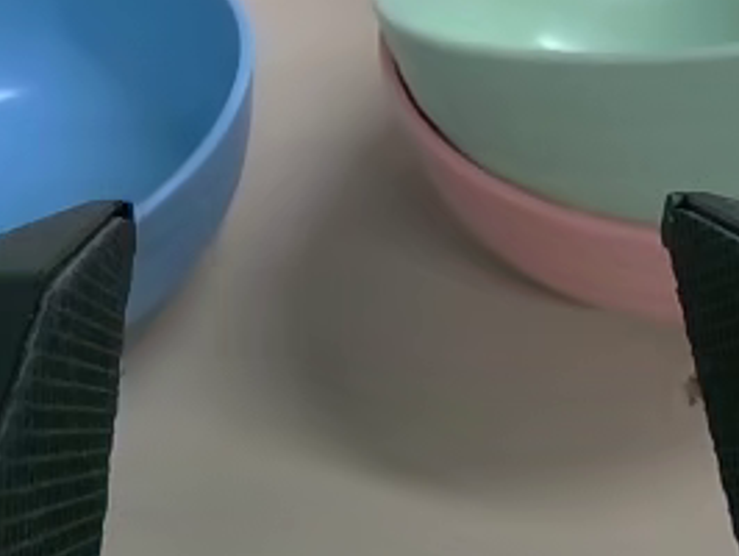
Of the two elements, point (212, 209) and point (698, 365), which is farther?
point (212, 209)

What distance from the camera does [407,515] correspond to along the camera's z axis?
0.748 feet

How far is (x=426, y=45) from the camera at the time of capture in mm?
209

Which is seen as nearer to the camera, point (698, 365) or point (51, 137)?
point (698, 365)

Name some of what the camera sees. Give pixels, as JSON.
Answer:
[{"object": "pink bowl", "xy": [634, 246]}]

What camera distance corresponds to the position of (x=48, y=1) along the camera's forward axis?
0.304 meters

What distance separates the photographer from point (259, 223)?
285 millimetres

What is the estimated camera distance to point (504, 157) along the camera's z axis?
214mm

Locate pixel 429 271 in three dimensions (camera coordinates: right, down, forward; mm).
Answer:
(14, -2, 268)

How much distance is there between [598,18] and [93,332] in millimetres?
225

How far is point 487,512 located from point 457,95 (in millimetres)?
83

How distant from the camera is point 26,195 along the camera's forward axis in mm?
301

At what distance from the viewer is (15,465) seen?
0.067 metres

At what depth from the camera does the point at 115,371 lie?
0.095m

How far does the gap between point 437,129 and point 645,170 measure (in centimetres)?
4.8

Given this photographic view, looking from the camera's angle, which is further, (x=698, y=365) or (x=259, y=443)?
(x=259, y=443)

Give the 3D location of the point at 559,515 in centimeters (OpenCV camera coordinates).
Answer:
(3.7, 4.6, 22.3)
